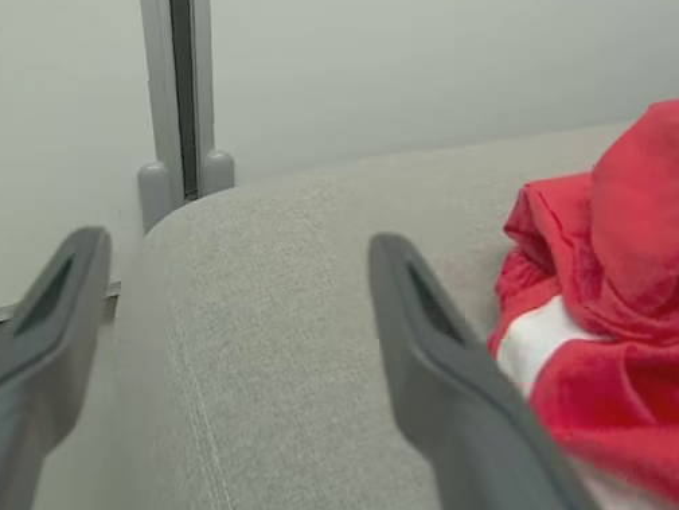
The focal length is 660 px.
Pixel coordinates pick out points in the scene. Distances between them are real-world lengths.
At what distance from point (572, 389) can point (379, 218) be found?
21.3cm

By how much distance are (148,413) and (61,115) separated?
1.445 ft

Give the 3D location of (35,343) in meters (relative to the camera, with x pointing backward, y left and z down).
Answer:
(-0.080, 0.039, 0.011)

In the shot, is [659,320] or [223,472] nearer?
[659,320]

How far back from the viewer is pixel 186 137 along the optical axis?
2.527 ft

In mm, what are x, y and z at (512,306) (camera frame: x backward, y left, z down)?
(-289, -71, 21)

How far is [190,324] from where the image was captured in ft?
1.23

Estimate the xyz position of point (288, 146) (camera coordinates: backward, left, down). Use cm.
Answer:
(-83.0, 6.7, -13.9)

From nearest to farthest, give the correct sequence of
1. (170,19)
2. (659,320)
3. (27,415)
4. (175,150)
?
(27,415)
(659,320)
(170,19)
(175,150)

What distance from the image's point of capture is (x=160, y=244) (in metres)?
0.45

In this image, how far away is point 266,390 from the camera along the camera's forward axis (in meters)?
0.32

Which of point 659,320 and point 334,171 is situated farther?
point 334,171

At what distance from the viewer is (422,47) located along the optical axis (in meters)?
0.83

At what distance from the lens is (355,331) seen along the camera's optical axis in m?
0.35

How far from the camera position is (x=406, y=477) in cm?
27.6

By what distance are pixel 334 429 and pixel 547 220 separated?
0.429 ft

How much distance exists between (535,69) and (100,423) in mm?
726

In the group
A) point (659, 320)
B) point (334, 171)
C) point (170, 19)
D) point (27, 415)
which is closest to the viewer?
point (27, 415)

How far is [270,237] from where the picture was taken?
426 mm

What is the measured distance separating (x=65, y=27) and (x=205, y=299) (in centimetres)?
40.8

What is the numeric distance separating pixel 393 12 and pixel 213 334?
1.823 feet

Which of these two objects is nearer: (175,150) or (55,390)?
(55,390)

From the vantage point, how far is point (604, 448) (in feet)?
0.75
